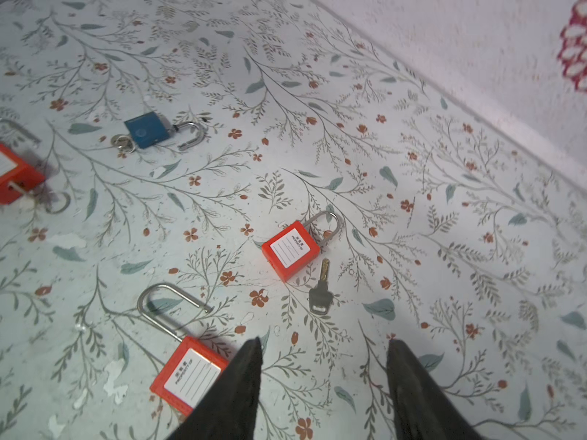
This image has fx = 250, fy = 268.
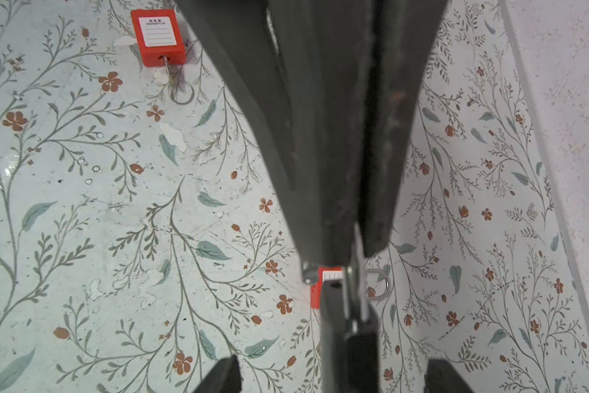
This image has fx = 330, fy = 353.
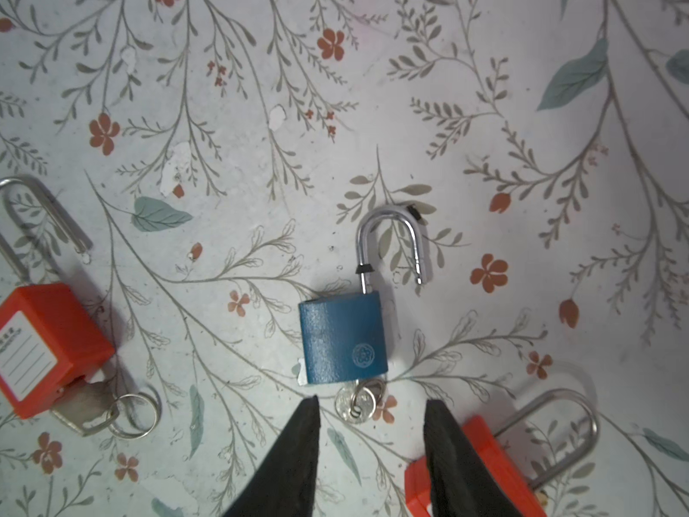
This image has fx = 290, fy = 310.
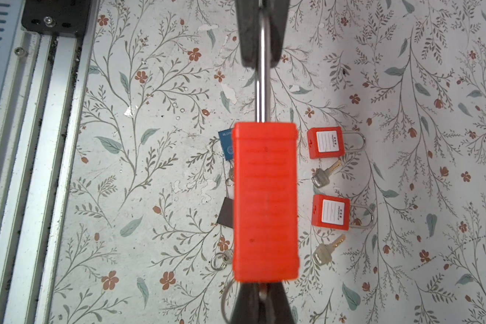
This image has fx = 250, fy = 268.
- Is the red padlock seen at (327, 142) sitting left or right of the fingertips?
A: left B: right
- B
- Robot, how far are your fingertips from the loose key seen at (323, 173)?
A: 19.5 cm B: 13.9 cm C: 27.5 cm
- C
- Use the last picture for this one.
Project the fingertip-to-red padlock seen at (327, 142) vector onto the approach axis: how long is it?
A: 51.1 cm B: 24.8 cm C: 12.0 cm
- B
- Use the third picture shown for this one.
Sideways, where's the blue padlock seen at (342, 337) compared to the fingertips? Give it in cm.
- left by 1.2 cm
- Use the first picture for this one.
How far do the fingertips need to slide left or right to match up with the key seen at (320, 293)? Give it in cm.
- left by 0.2 cm
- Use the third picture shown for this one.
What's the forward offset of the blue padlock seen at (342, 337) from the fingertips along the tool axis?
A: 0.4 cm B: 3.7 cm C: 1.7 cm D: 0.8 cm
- B
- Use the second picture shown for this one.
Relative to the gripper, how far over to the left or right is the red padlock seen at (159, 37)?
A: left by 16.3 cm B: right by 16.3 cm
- A
